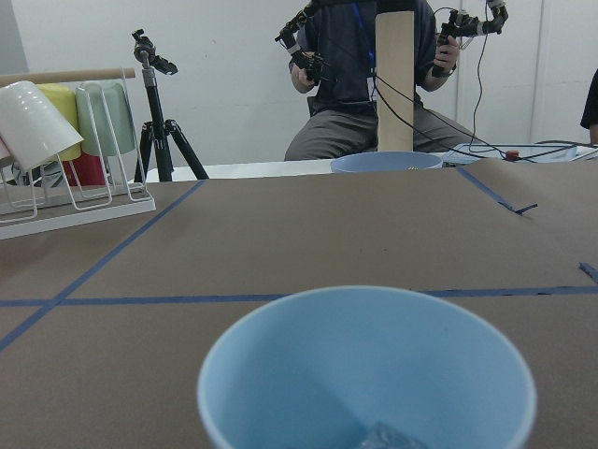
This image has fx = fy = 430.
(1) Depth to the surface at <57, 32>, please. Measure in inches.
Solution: Somewhere near 93 in.
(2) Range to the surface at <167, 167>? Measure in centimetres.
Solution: Its depth is about 82 cm.
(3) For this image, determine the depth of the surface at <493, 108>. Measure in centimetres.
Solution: Somewhere near 242 cm.
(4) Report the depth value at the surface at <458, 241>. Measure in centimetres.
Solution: Somewhere near 39 cm.
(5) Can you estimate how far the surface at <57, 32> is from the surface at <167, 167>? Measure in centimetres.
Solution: My estimate is 211 cm.
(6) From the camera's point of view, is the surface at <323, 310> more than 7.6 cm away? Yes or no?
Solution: Yes.
